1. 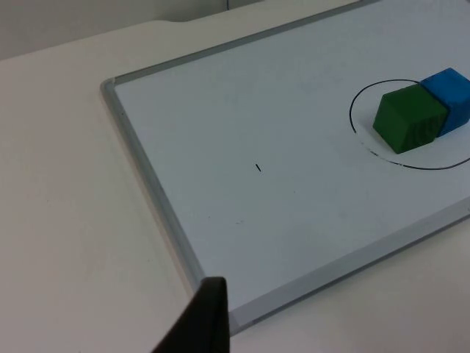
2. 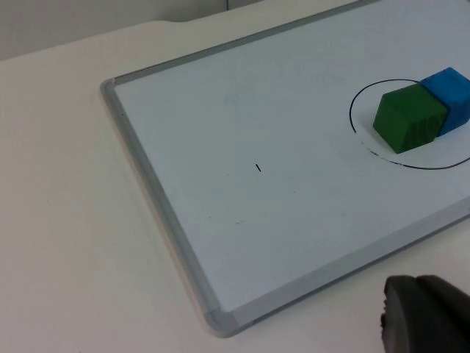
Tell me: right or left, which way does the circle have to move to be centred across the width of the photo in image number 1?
Left
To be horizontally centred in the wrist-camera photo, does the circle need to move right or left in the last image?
Left
